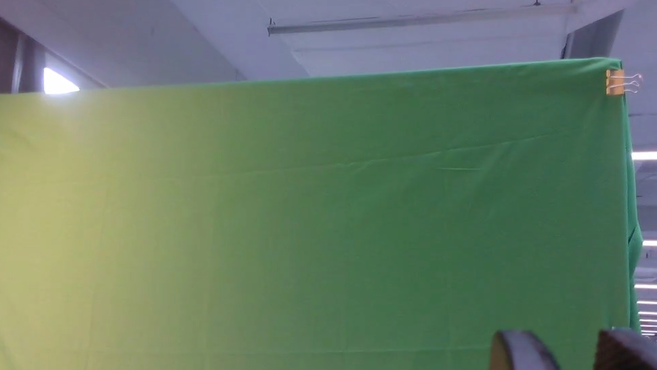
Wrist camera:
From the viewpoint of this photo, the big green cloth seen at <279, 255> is 87 cm away.
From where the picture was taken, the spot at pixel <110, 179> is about 98 cm away.
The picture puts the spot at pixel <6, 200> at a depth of 103 cm.
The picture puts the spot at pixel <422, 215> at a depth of 83 cm.
